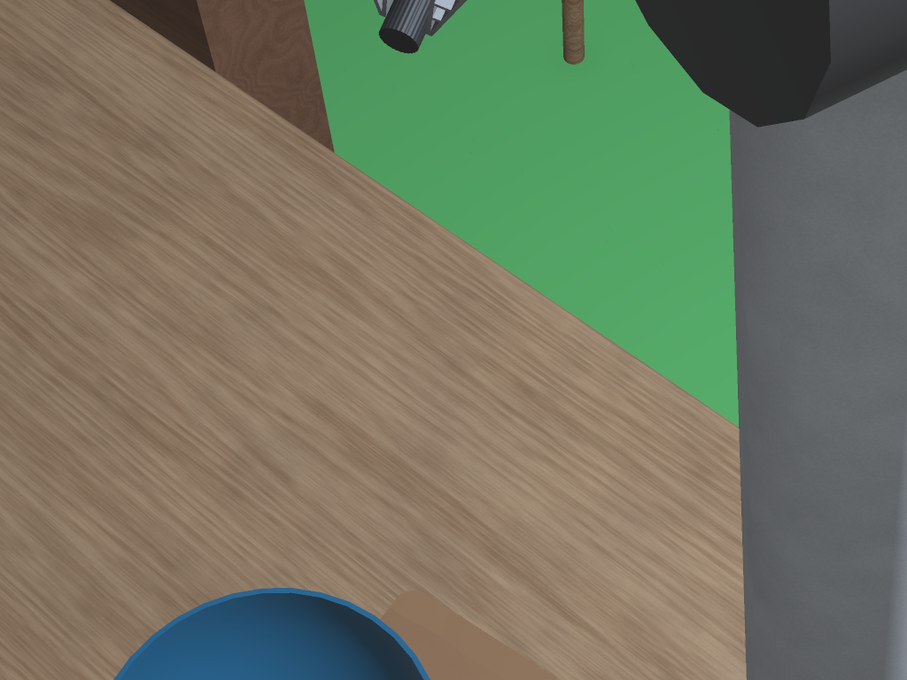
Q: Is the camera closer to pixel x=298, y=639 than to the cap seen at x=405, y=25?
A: no
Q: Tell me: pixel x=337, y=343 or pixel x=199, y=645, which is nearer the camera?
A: pixel x=199, y=645
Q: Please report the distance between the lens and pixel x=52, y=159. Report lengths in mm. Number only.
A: 1277
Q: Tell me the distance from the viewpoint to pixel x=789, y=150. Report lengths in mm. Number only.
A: 442
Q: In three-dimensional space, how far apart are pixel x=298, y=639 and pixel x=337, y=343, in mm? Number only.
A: 224
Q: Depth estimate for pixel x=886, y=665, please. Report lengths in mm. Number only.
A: 606
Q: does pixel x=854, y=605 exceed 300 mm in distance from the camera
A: yes
